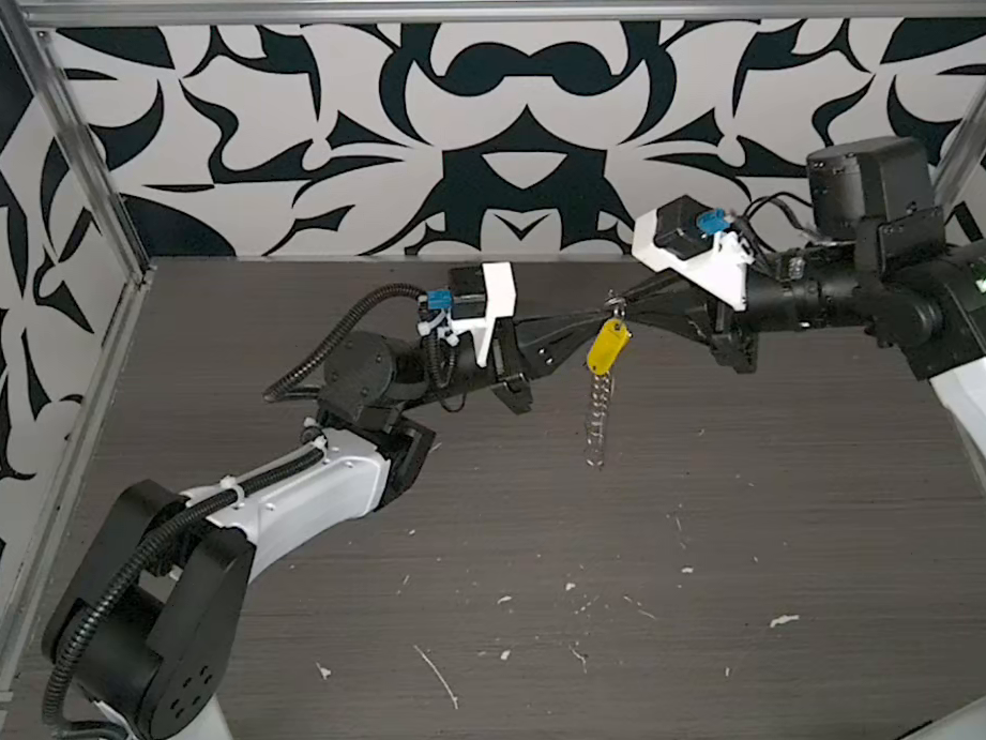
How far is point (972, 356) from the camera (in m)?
0.444
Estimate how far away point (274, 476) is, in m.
0.559
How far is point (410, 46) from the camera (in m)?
1.012
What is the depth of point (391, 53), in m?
1.016
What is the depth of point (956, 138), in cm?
110.7
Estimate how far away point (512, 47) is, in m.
1.017
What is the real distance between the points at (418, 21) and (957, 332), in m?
0.745
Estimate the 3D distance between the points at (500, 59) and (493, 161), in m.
0.156
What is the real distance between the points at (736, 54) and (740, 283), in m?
0.574
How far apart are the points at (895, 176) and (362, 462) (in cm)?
41.7
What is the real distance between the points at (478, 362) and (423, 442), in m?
0.092
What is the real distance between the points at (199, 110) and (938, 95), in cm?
97.1
